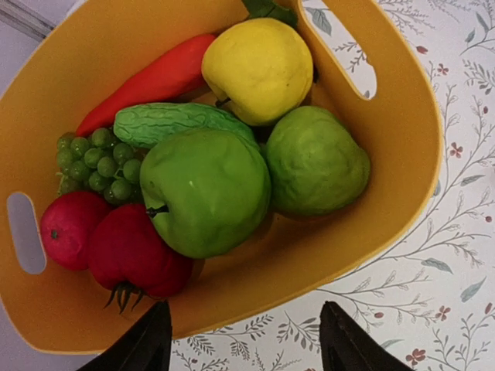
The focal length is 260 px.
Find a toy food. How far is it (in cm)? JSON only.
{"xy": [205, 189], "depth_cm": 12.2}
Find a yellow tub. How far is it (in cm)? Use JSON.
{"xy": [402, 170], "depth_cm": 10.5}
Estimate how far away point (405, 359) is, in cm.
16.7
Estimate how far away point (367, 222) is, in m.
0.110
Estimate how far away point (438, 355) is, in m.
0.158
